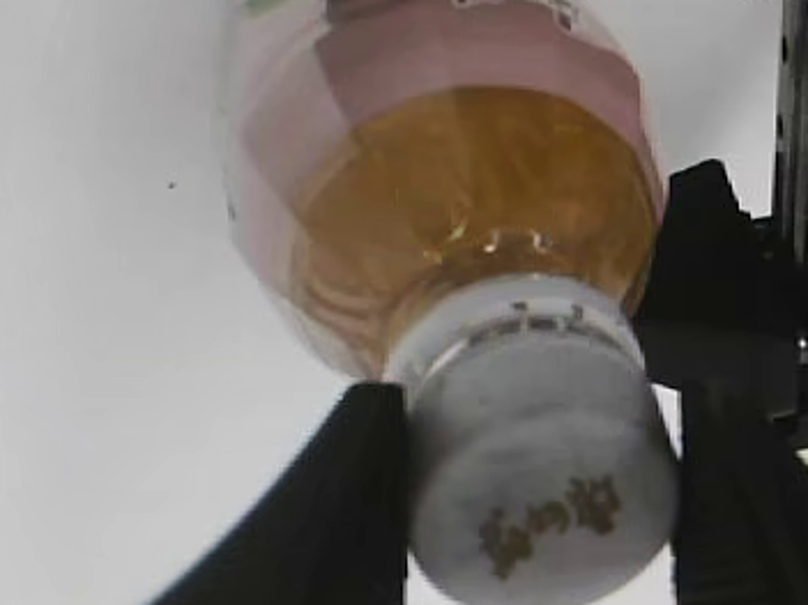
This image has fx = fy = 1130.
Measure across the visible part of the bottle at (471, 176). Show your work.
Real span ≈ 5.8 cm
Endpoints: (269, 291), (636, 83)
Apparent span = sqrt((636 - 269)^2 + (291 - 83)^2) = 422 px
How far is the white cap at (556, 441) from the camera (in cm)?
11.3
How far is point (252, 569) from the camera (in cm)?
8.3
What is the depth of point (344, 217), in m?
0.141
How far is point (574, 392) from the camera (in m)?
0.113
